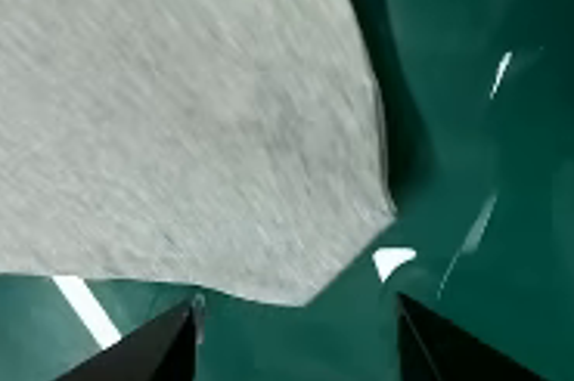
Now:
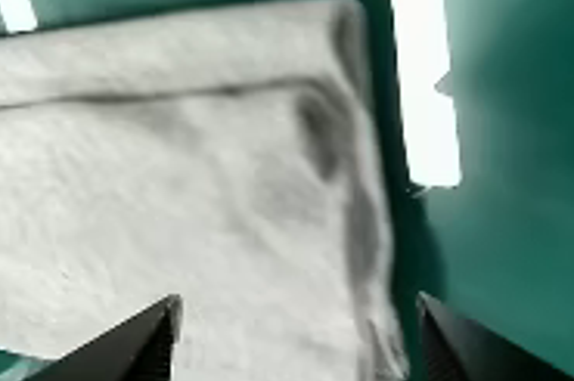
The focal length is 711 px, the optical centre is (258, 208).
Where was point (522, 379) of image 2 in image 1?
on the gripper
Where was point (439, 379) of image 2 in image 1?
on the gripper
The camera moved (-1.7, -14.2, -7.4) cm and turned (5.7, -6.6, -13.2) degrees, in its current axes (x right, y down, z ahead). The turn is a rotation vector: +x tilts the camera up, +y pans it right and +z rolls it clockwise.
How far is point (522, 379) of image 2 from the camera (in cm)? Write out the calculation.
Same point in image 1: it moves with the camera, so can't triangulate
Depth: about 11.8 cm
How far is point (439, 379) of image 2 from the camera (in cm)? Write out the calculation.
Same point in image 1: it moves with the camera, so can't triangulate
Depth: about 14.7 cm
